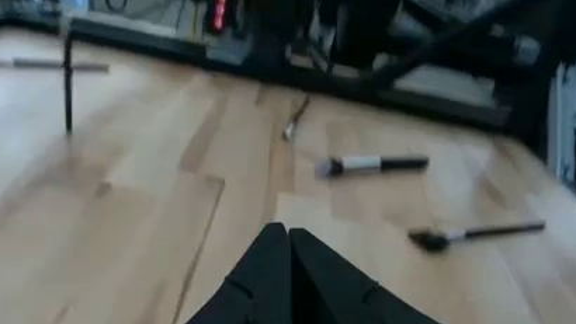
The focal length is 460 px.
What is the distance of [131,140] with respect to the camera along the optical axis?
39.4cm

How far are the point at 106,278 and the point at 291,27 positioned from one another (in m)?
0.44

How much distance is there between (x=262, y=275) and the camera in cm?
7.7

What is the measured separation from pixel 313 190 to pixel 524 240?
7.19 inches

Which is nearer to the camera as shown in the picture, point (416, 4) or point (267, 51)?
point (267, 51)

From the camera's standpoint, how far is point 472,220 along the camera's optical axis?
1.338 feet

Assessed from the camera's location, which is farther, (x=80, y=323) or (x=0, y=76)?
(x=0, y=76)

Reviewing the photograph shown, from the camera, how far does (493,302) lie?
31.2 cm

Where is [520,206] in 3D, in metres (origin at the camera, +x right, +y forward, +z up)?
(0.223, 0.457, -0.044)

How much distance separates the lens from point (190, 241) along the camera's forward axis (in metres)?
0.29

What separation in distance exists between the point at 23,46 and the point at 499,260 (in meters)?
0.57

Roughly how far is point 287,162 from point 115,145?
154 mm

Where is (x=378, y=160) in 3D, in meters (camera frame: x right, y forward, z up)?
(0.086, 0.451, 0.001)

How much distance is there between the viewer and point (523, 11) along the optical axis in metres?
0.58

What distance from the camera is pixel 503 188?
0.49 meters

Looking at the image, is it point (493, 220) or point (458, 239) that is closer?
point (458, 239)

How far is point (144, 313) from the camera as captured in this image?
0.23 metres
